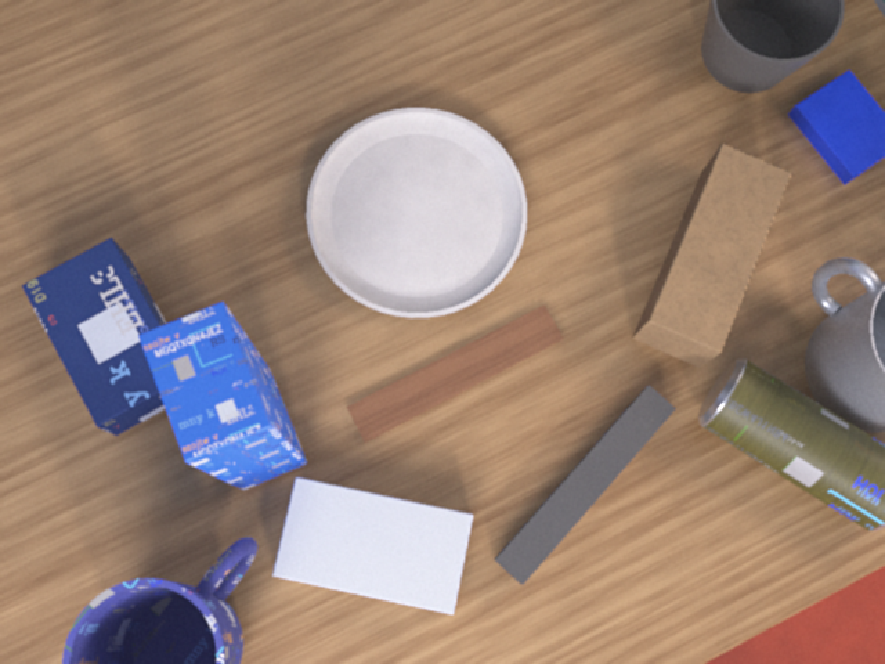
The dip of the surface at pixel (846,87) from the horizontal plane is 0 degrees.
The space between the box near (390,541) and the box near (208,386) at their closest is 0.008 m.
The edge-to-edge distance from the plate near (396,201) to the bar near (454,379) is 0.023 m.
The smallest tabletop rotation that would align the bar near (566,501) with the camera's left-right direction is 48 degrees.
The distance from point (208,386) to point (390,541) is 0.200 m.
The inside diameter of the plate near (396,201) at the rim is 0.147 m.
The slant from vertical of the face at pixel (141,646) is 90 degrees.
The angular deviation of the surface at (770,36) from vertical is 90 degrees.
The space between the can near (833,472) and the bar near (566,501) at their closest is 0.015 m.
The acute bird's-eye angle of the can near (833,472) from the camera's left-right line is 33 degrees.
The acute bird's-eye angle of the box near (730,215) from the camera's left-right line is 66 degrees.
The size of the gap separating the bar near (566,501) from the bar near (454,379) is 0.063 m.
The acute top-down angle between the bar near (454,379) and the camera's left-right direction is 28 degrees.
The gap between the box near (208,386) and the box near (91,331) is 0.006 m.
